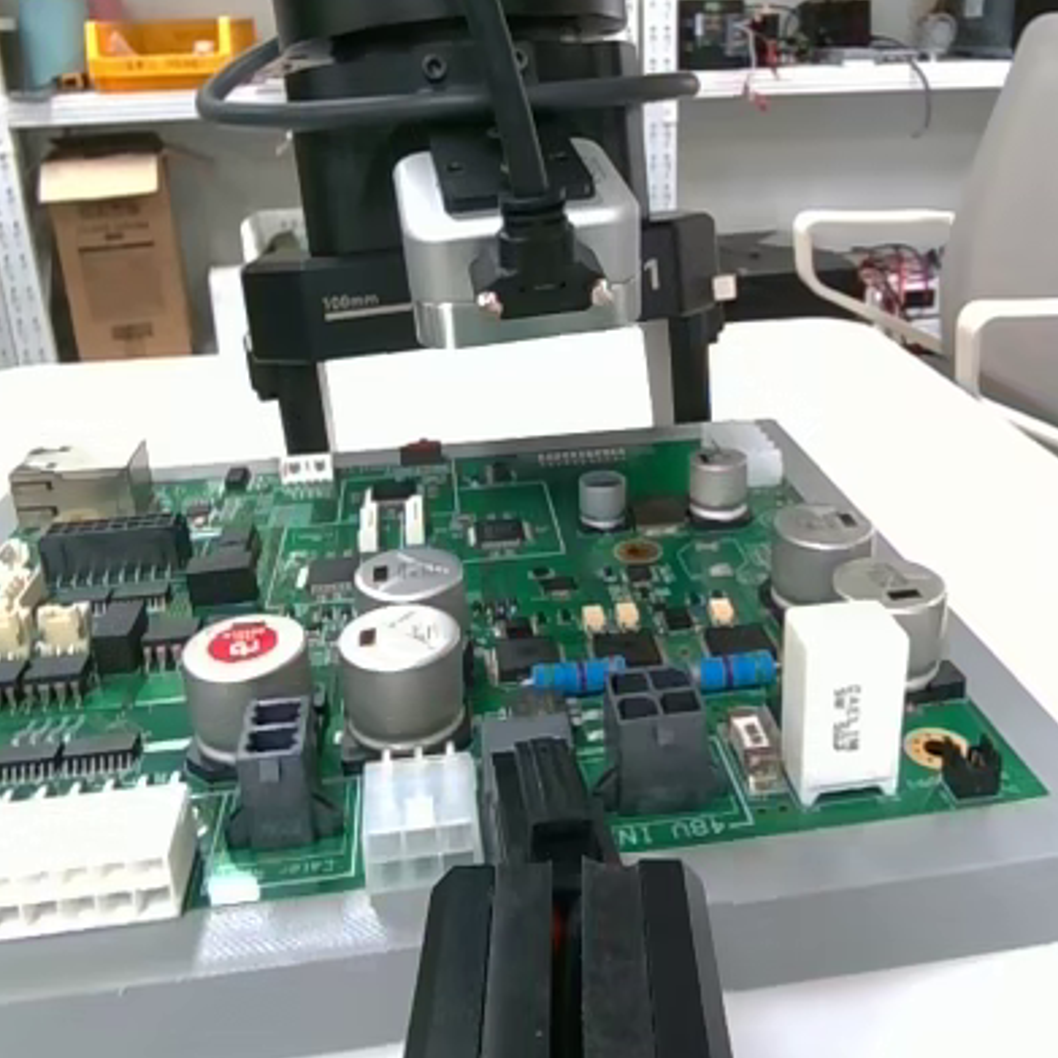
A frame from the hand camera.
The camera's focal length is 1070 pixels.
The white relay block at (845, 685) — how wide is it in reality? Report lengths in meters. approximately 0.017 meters
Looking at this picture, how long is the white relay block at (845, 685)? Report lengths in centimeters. approximately 2.7 centimeters
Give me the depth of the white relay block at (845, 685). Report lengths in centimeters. approximately 15.0 centimeters
